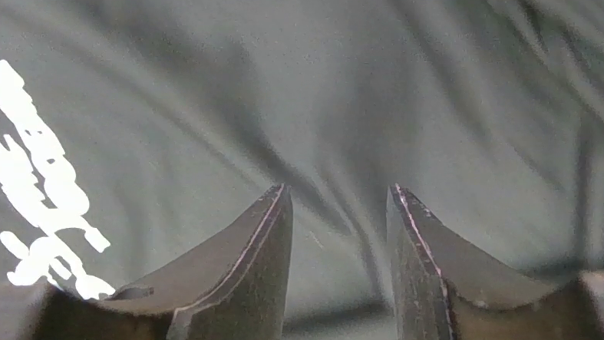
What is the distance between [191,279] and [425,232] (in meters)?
0.047

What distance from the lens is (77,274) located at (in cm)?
22.5

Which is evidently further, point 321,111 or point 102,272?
point 102,272

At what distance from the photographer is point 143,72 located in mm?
182

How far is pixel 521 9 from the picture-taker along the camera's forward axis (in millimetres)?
152

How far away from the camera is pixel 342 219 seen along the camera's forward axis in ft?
0.635

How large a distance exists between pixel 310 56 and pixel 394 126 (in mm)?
39

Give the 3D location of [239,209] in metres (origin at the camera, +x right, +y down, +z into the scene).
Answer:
(-0.024, 0.015, 0.199)

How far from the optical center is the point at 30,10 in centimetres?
17.9

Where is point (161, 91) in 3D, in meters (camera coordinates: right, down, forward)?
(-0.051, -0.029, 0.184)

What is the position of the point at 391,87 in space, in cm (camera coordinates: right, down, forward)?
(3.1, -2.9, 17.0)

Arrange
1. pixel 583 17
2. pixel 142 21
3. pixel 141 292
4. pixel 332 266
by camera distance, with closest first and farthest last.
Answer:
pixel 141 292 → pixel 583 17 → pixel 142 21 → pixel 332 266

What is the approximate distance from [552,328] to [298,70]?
143mm

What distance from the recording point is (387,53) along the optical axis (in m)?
0.165

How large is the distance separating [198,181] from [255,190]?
0.074 ft

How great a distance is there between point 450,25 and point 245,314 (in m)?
0.117

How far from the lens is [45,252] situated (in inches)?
8.74

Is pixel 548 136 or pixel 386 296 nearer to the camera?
pixel 548 136

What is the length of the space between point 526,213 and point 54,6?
187 mm

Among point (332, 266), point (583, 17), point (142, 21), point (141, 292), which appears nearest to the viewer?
point (141, 292)

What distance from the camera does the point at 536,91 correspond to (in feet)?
0.531

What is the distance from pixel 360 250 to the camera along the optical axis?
19.8 cm

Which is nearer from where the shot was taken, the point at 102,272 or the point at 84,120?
the point at 84,120
